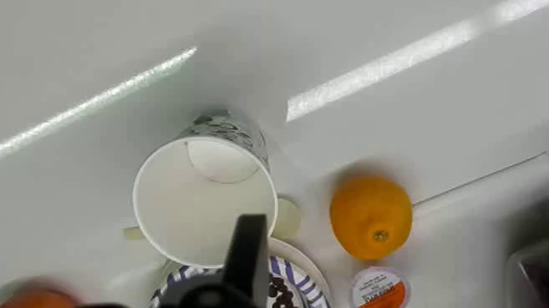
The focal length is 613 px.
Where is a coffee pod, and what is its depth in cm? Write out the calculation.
Position in the image: (380, 292)
Edges: (352, 293), (409, 293)
Size in the image = 409 - 352 = 57 px
Real size ≈ 4.4 cm
Depth = focal length · real size / size in the image = 613 · 4.4 / 57 = 47.3 cm
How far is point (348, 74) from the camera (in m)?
0.457
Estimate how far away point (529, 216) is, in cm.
50.0
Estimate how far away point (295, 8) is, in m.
0.440
